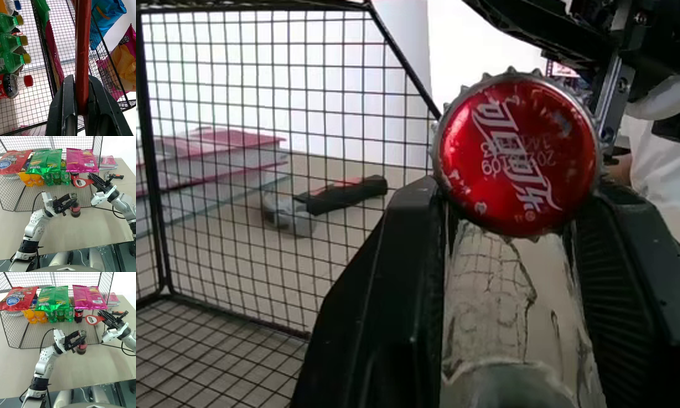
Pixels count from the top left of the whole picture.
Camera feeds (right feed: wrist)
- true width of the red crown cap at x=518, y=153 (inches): 1.0
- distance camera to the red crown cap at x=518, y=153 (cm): 7.5
